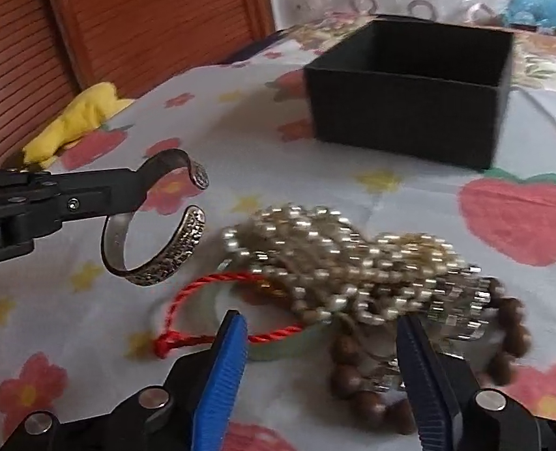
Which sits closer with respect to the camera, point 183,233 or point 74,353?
point 183,233

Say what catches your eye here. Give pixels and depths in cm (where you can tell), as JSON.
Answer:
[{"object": "bangle", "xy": [158, 241]}, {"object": "red cord bracelet", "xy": [206, 304]}, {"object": "open black box", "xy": [412, 93], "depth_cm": 21.6}, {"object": "brown bead bracelet", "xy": [377, 402]}]

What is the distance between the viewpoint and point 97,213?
16.5 centimetres

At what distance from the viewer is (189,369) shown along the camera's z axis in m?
0.087

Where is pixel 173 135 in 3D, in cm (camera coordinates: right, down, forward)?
(-9.5, -8.1, 34.9)

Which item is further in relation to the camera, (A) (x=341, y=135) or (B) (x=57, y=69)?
(B) (x=57, y=69)

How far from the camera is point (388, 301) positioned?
0.492ft

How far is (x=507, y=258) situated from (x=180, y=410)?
0.166m

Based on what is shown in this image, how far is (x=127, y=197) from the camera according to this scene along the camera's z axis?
177 millimetres

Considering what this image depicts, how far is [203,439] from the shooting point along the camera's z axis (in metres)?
0.067

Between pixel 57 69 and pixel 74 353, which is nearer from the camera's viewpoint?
pixel 74 353

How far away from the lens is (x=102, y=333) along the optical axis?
0.194 metres

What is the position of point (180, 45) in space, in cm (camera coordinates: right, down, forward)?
(-29.5, -51.9, 106.5)

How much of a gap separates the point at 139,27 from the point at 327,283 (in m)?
1.016

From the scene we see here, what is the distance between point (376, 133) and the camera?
25.1cm

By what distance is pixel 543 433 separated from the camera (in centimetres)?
6.1

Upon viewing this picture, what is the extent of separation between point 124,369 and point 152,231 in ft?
0.325

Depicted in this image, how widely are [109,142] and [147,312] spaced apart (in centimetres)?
24.1
